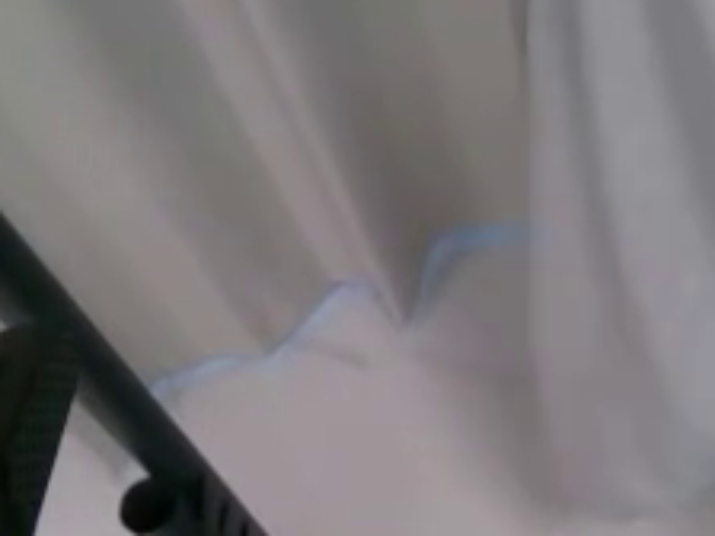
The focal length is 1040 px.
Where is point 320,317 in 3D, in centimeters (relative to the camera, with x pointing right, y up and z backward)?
(-4.9, -6.6, -134.4)

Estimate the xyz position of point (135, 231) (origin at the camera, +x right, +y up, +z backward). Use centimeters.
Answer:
(-23.9, 3.8, -112.8)

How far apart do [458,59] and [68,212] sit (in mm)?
441

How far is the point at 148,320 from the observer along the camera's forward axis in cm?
124.4

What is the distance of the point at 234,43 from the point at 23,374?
91.9 cm

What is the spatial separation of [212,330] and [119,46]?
1.344 feet

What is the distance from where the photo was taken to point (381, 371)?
4.171ft

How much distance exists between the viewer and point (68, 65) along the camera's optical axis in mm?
960

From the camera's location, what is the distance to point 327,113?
1.062 m

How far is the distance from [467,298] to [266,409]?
11.33 inches

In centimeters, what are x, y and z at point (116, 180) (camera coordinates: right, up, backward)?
(-24.5, 8.7, -106.9)

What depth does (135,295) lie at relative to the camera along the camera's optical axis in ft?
3.956

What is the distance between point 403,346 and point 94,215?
0.410 metres

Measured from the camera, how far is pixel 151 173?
1.076m

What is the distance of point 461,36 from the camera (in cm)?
109.7

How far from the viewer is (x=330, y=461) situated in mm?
1215

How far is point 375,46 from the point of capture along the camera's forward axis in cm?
108.7

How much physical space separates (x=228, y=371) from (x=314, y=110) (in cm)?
42.5
